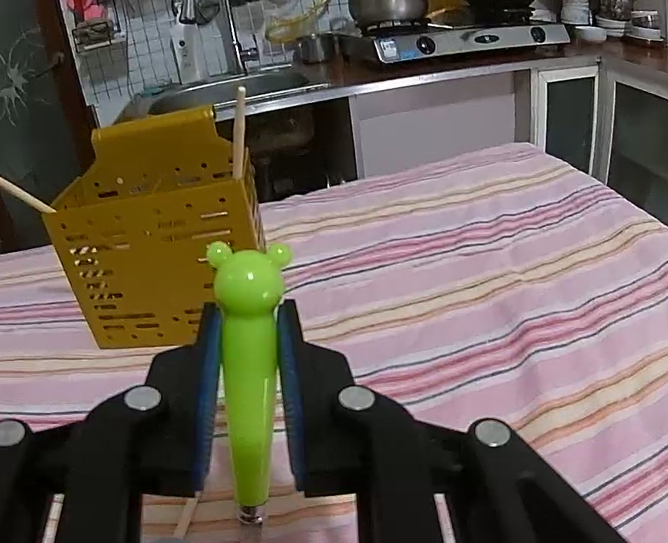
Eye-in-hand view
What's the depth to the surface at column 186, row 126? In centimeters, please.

The surface at column 186, row 126 sits about 32.2 centimeters away.

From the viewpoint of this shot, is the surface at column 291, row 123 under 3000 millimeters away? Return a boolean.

true

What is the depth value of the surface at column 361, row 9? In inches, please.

Around 44.4 inches.

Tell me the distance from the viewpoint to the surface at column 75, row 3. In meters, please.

Around 1.106 meters.

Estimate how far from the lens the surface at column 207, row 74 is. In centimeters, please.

Estimated at 138.1 centimeters.

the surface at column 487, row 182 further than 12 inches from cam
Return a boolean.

true

